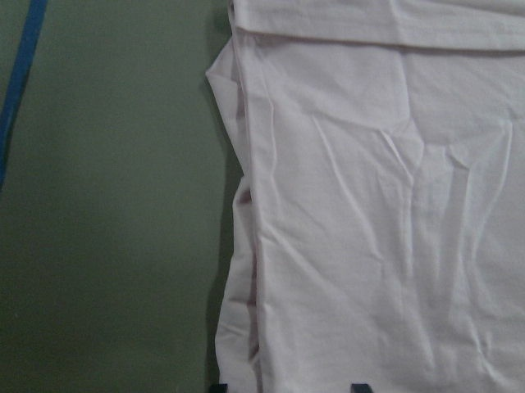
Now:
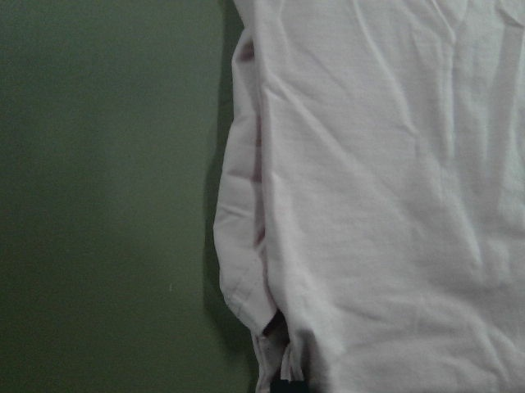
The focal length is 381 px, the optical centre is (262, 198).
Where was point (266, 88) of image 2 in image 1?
[261, 236]
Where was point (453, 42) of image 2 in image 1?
[411, 185]
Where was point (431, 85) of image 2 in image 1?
[394, 219]
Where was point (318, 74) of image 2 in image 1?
[303, 218]
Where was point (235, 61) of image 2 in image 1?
[235, 205]
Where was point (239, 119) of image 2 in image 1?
[239, 255]
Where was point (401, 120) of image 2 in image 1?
[369, 249]
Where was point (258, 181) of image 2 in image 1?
[253, 306]
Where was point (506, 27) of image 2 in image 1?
[455, 169]
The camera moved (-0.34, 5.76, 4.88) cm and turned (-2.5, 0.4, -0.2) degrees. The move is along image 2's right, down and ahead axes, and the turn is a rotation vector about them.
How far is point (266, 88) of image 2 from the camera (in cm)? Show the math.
Match in image 1: (261, 236)
Lens distortion: small
Without the rotation = (261, 236) rotated by (2.5, -0.4, 0.2) degrees = (258, 219)
Shift in y = 219 - 88 = 131 px
Pixels from centre = 219 - 198 = 21 px
Depth = (focal length × move down - pixels from centre × move ahead) / shift = (381 × 5.76 - 21 × 4.88) / 131 = (2194.56 - 102.48) / 131 = 2092.08 / 131 = 16.0 cm
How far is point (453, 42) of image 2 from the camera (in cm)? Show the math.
Match in image 1: (411, 185)
Lens distortion: small
Without the rotation = (411, 185) rotated by (2.5, -0.4, 0.2) degrees = (408, 169)
Shift in y = 169 - 42 = 127 px
Pixels from centre = 169 - 198 = -29 px
Depth = (focal length × move down - pixels from centre × move ahead) / shift = (381 × 5.76 - (-29) × 4.88) / 127 = (2194.56 - (-141.52)) / 127 = 2336.08 / 127 = 18.4 cm
